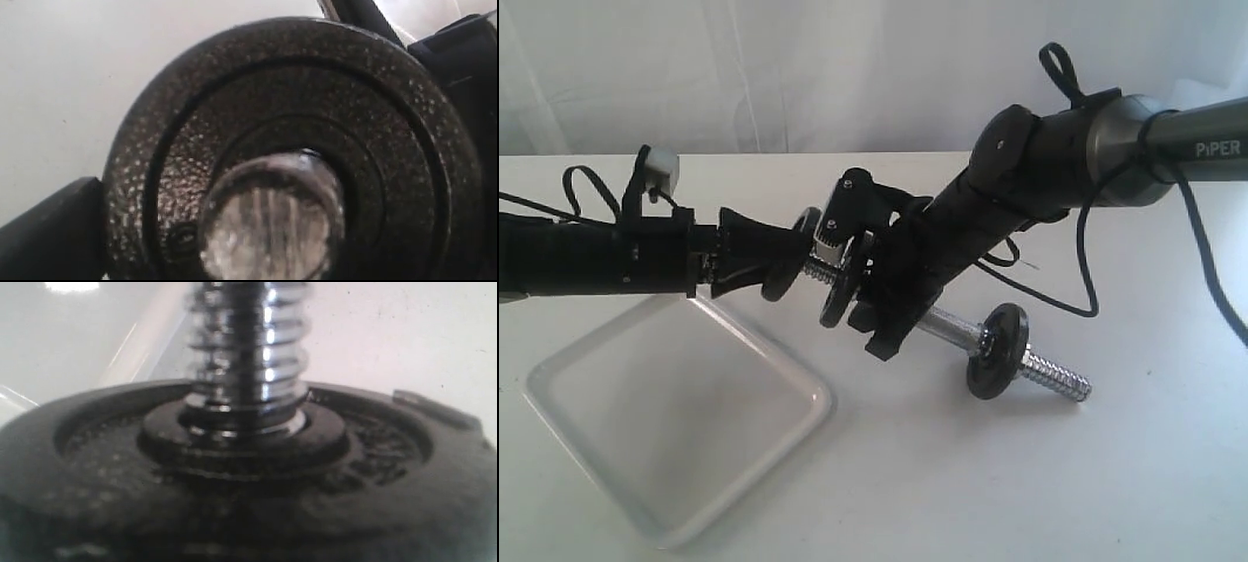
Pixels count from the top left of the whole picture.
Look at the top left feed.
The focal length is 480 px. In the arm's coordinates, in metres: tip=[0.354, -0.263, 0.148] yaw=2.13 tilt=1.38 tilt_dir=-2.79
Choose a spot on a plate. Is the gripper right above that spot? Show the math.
Plate: pixel (302, 93)
Where the gripper would land: (297, 210)
Offset right in the image ~ -0.019 m
Offset up in the image ~ 0.012 m
Image right, in the arm's axes = (cos(yaw), sin(yaw)) = (cos(2.13), sin(2.13)) = (-0.531, 0.848)
Image up, in the arm's axes = (-sin(yaw), cos(yaw)) = (-0.848, -0.531)
Move = offset right * image right + offset up * image up = -0.019 * (-0.531, 0.848) + 0.012 * (-0.848, -0.531) = (0.000, -0.022) m
New position = tip + move = (0.354, -0.263) + (0.000, -0.022) = (0.354, -0.285) m
Distance to move = sqrt(0.000**2 + (-0.022)**2) = 0.022 m
Lined up (within 0.02 m)? 0.022 >= 0.02, so no
